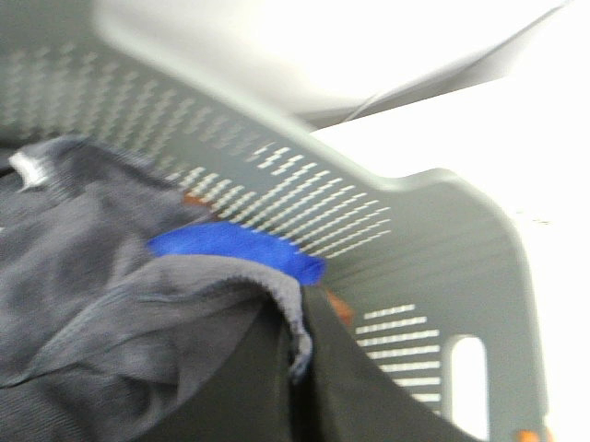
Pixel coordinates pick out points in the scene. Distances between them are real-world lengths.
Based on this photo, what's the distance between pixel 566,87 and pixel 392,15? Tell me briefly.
They're about 50.2 cm apart.
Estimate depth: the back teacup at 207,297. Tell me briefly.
I can't spot any back teacup.
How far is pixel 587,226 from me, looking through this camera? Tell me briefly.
The camera is 76.2 cm from pixel 587,226.
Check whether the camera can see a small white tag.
Yes.
